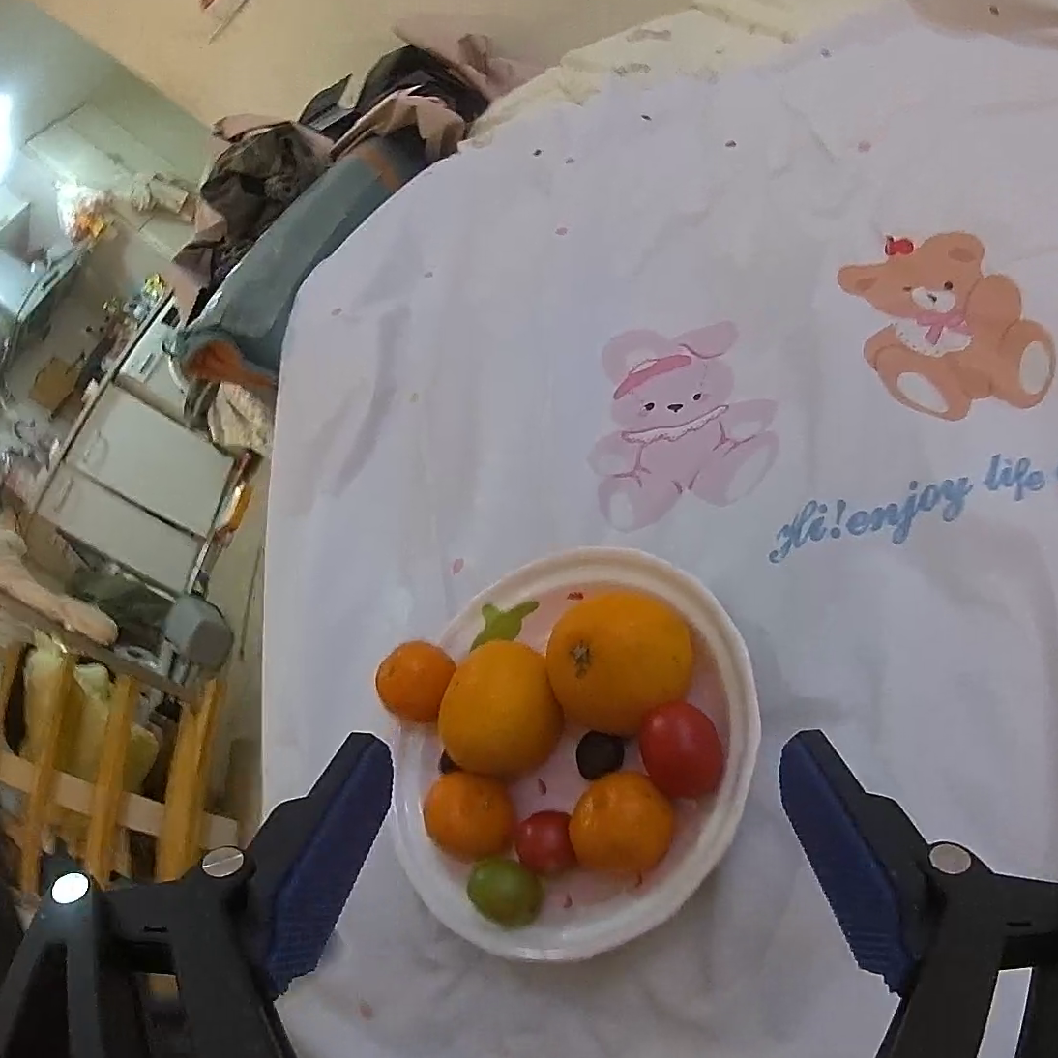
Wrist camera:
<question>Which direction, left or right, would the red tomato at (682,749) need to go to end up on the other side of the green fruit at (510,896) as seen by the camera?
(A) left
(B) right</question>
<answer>A</answer>
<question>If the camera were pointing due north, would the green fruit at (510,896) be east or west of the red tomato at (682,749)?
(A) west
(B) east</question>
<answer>A</answer>
